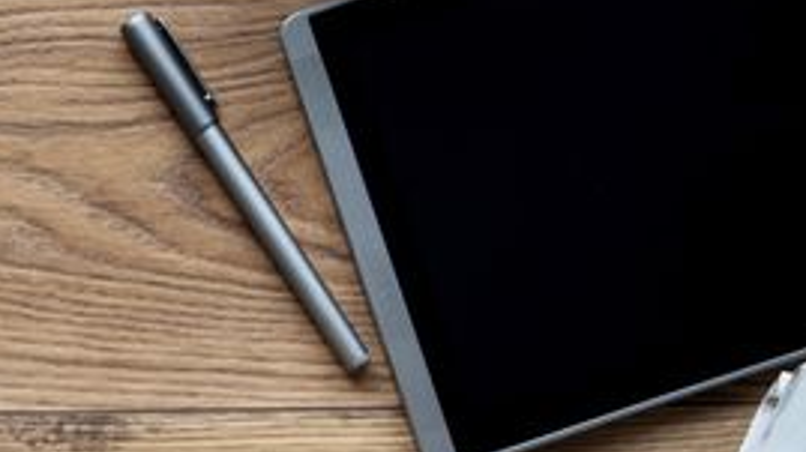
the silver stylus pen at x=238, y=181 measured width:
0.010 m
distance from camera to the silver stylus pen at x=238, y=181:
0.906 m
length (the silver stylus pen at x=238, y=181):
0.144 m
